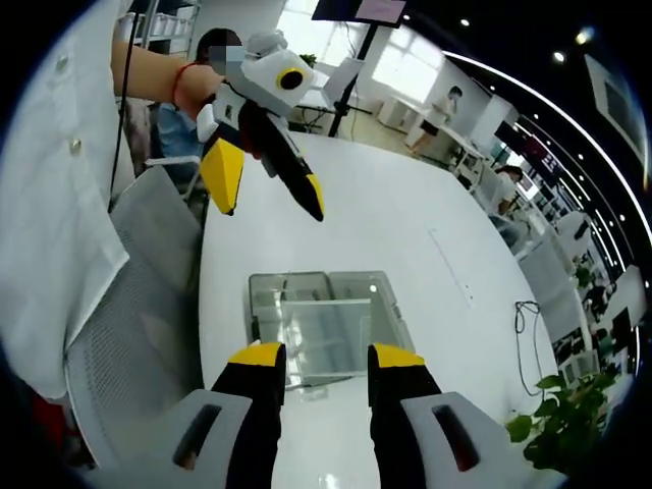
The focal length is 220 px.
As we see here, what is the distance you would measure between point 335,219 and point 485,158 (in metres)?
3.975

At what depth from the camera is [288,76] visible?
0.148m

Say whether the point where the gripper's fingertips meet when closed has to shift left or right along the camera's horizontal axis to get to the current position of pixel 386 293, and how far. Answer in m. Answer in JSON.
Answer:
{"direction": "right", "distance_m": 0.100}

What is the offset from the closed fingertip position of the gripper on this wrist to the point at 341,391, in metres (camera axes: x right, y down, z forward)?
(0.018, 0.141, 0.133)

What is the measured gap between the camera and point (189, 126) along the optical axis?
0.706m

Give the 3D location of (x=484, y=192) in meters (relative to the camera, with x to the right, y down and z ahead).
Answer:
(1.605, -0.582, 1.706)

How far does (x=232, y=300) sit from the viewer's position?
0.296 m

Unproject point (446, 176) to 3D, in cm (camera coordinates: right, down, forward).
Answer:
(65.2, -39.3, 99.2)

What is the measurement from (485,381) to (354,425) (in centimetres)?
33.5

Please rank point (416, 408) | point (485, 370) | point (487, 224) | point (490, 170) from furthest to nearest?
point (490, 170), point (487, 224), point (485, 370), point (416, 408)

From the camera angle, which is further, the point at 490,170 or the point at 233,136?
the point at 490,170

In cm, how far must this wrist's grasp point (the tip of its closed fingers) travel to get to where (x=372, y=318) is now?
21.5

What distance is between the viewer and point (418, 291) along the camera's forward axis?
0.418 m

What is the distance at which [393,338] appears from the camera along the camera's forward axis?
0.310m

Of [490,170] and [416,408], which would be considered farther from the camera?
[490,170]

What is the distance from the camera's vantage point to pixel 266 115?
18.8 cm

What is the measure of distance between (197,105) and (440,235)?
0.650 m

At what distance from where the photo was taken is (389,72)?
134.29 inches

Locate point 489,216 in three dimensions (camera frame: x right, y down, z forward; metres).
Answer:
(1.602, -0.322, 1.659)

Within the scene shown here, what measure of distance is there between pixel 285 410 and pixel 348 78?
95.6 cm

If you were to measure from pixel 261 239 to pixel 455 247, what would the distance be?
0.552 m

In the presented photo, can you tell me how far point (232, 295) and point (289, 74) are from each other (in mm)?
296

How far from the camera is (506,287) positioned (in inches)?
22.06

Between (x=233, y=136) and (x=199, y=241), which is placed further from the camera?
(x=199, y=241)

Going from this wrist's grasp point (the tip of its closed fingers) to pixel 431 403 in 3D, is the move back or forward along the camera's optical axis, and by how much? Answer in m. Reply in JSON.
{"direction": "back", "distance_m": 0.075}

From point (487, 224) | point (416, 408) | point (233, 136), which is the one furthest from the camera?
point (487, 224)

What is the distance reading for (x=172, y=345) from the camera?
21.7 centimetres
